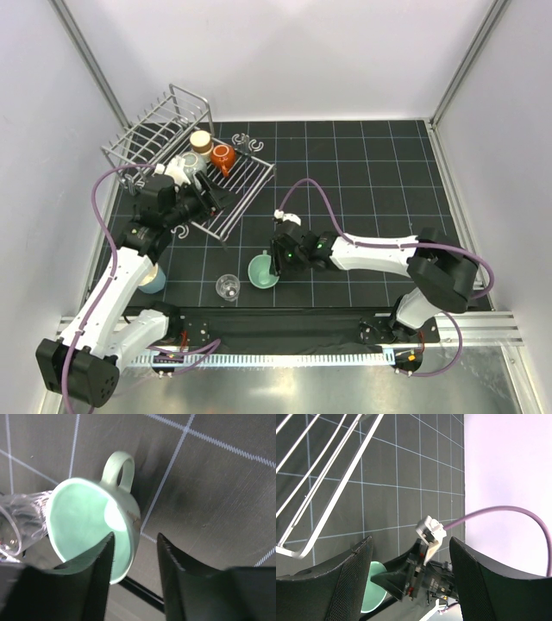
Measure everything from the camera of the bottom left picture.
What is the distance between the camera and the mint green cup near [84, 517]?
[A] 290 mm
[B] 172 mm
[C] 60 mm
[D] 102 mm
[B]
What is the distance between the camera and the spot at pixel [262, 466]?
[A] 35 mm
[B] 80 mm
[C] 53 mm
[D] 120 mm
[D]
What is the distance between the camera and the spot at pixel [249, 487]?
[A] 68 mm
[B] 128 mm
[B]
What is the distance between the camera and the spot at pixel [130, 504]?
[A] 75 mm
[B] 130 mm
[B]
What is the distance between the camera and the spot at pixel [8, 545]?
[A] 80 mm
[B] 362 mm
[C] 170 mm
[C]
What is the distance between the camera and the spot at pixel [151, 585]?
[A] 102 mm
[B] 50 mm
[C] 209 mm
[C]
